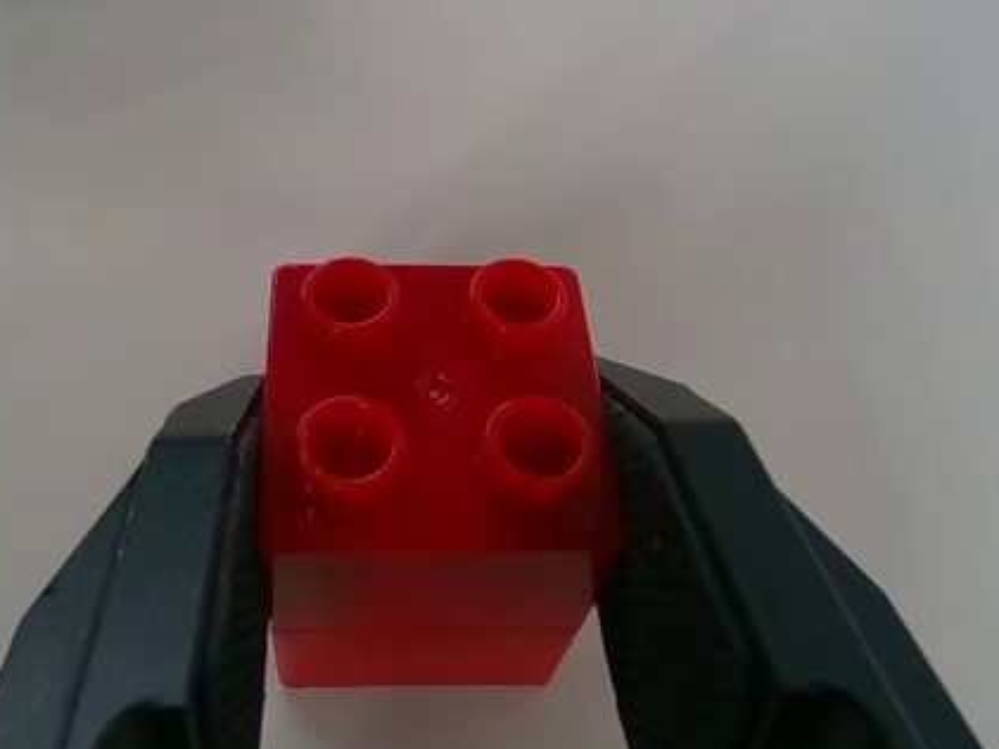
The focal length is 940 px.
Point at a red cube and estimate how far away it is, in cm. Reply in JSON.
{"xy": [435, 479], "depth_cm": 7.8}
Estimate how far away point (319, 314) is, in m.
0.084
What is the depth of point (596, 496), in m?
0.078
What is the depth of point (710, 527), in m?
0.065
